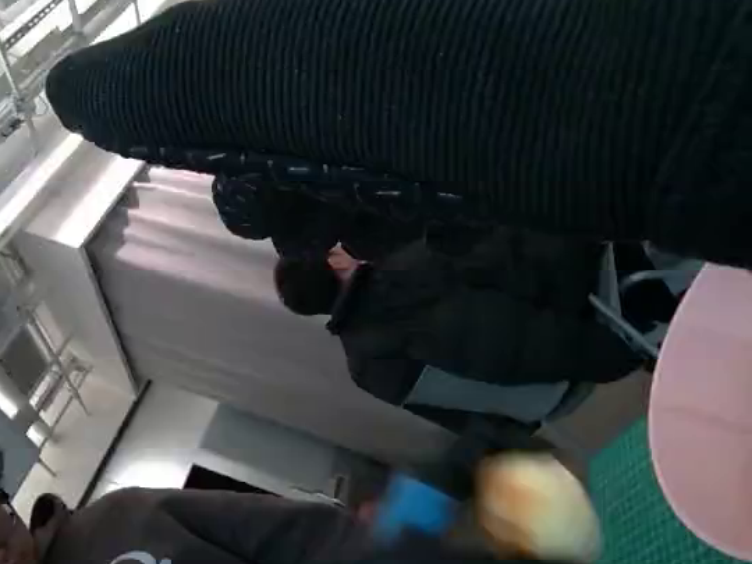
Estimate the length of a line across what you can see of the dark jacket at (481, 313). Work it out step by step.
Real size ≈ 60.1 cm
Edges: (329, 329), (587, 303)
Size in the image = sqrt((587 - 329)^2 + (329 - 303)^2) = 259 px
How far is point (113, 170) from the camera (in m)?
3.260
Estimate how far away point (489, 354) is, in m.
1.103
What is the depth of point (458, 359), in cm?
114.2
